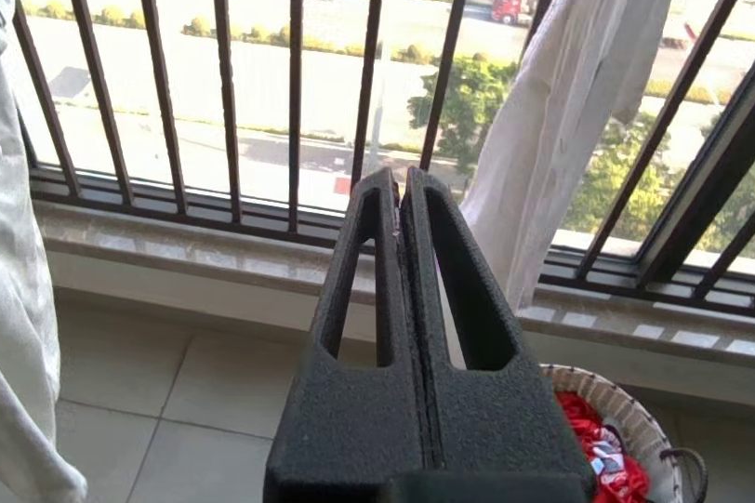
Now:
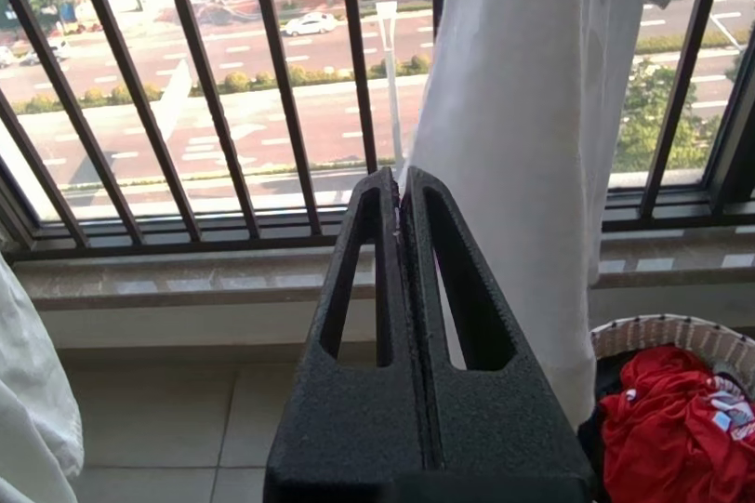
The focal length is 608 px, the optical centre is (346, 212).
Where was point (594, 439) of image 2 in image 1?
hidden
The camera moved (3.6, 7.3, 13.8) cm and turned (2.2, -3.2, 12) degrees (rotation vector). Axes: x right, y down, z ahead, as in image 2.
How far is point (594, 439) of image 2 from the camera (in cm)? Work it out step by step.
Match in image 1: hidden, so can't triangulate
Estimated depth ≈ 101.4 cm
